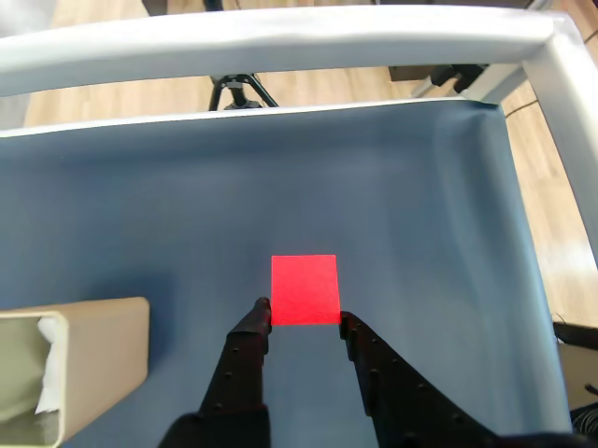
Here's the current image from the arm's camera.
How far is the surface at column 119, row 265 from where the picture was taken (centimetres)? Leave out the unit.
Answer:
24.6
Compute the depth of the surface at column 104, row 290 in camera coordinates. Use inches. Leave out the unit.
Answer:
9.6
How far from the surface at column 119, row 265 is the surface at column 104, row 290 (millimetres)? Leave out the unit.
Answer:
20
